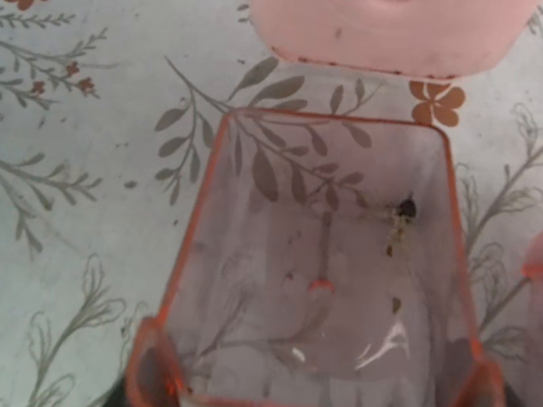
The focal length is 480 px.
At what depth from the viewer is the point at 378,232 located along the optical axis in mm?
123

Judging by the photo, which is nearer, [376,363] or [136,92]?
[376,363]

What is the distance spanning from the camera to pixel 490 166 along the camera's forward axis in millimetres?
126

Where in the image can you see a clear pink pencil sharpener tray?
(316, 301)

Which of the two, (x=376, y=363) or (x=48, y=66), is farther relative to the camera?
(x=48, y=66)

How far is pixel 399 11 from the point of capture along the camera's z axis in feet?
0.255

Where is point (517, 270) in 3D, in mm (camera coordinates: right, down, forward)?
(62, 15, 121)

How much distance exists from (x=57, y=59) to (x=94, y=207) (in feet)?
0.145

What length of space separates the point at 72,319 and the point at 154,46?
2.77 inches

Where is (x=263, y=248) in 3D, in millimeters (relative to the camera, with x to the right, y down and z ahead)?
(-1, 9, 125)

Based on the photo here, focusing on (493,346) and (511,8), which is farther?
(493,346)

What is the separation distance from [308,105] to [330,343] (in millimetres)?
57

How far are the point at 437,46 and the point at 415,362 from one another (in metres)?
0.067

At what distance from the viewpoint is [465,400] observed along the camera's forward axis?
0.098 m

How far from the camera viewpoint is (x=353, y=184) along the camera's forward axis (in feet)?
0.413

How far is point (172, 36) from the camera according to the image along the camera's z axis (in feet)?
0.461

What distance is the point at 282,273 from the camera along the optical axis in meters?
0.124

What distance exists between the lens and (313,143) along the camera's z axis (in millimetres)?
129
